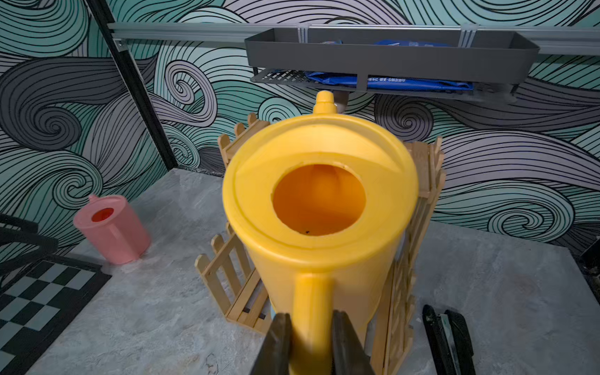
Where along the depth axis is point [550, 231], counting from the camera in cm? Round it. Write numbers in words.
fifty-two centimetres

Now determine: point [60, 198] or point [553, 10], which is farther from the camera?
point [60, 198]

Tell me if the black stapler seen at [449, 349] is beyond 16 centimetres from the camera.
yep

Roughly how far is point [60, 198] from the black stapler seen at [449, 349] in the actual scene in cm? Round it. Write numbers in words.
ninety centimetres

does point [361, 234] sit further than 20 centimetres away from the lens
nope

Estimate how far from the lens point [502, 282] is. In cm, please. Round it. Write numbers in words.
forty-six centimetres

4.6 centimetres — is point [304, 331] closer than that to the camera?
nope

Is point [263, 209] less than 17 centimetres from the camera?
yep

